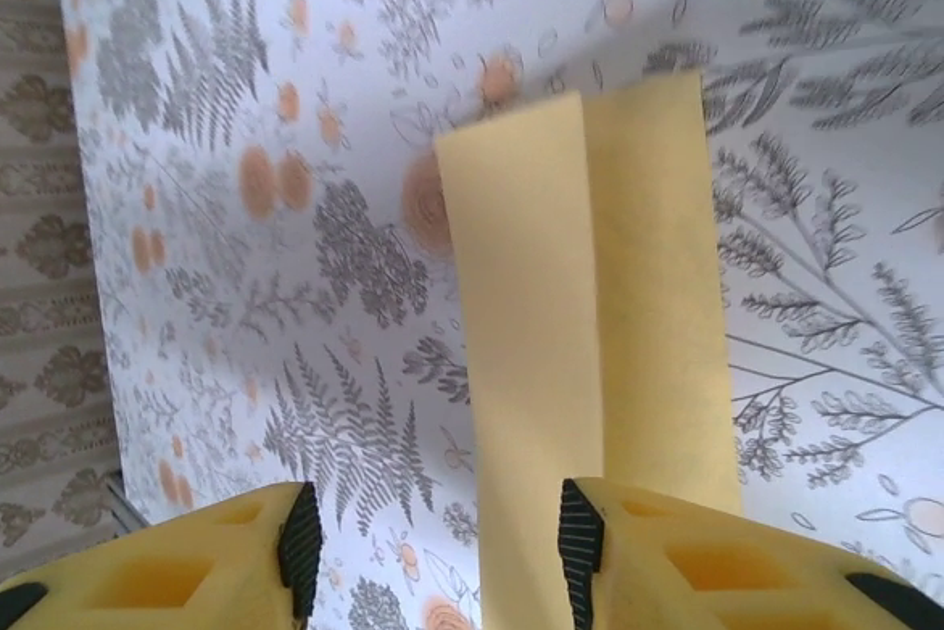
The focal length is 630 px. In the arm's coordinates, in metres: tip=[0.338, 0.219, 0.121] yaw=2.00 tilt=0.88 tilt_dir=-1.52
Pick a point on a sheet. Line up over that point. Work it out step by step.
Sheet: pixel (590, 302)
Spot straight below the gripper: (748, 356)
Error right in the picture ≈ -0.040 m
Error up in the picture ≈ 0.012 m
Picture right, in the arm's axes = (cos(yaw), sin(yaw)) = (cos(2.00), sin(2.00)) = (-0.416, 0.909)
Picture up, in the arm's axes = (-sin(yaw), cos(yaw)) = (-0.909, -0.416)
Move = error right · picture right + error up · picture up = -0.040 · (-0.416, 0.909) + 0.012 · (-0.909, -0.416) = (0.006, -0.041) m
Goal = tip + move = (0.338, 0.219) + (0.006, -0.041) = (0.344, 0.178) m
Distance to move = √(0.006² + (-0.041)²) = 0.041 m
Lined up before moving (within 0.02 m)? 0.041 ≥ 0.02, so no
